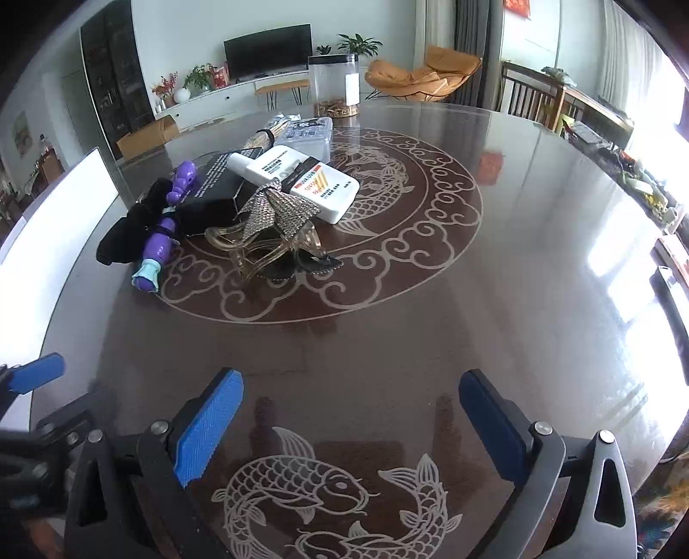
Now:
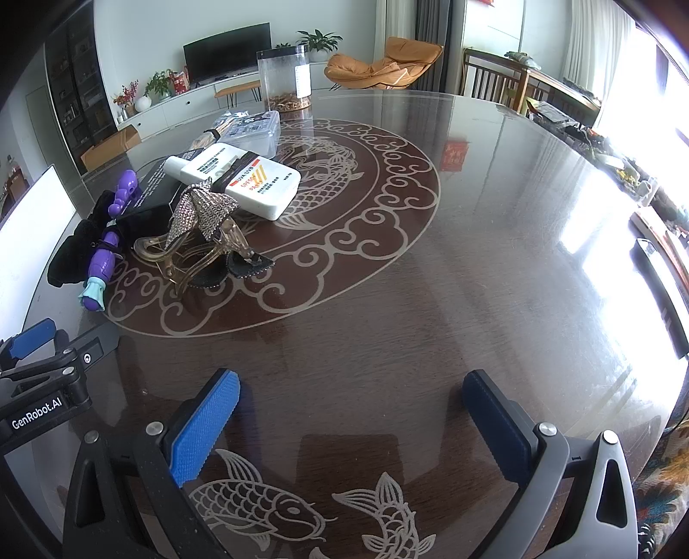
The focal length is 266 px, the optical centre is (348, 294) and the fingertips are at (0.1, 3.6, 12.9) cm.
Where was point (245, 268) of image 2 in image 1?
[314, 266]
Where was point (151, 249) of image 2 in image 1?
[220, 239]
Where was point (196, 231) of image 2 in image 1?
[273, 227]
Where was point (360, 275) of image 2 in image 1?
[413, 281]
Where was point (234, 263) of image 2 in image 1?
[301, 260]
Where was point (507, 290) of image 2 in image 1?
[534, 307]
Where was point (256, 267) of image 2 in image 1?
[326, 266]
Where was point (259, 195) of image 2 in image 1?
[322, 200]
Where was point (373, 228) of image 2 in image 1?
[424, 240]
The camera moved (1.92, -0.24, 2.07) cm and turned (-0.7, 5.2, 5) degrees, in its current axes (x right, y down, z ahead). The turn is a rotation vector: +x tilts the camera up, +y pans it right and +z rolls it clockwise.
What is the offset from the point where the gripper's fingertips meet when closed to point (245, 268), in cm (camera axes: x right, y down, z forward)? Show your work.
Match in image 1: (314, 266)
Lens distortion: too large to triangulate
Depth by eye ≈ 13.3 cm
Right of the camera ≈ -5.5 cm
Down from the camera ≈ -1.4 cm
Offset = (right, down, depth) − fingertips = (-5.5, -1.4, 13.3) − (0.1, 3.6, 12.9) = (-5.6, -5.0, 0.4) cm
Between the fingers? no
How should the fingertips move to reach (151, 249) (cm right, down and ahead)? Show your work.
Match in image 1: (220, 239)
Lens distortion: too large to triangulate
Depth by eye ≈ 12.5 cm
Right of the camera ≈ -11.8 cm
Down from the camera ≈ -2.7 cm
Offset = (right, down, depth) − fingertips = (-11.8, -2.7, 12.5) − (0.1, 3.6, 12.9) = (-11.9, -6.3, -0.4) cm
Between the fingers? no
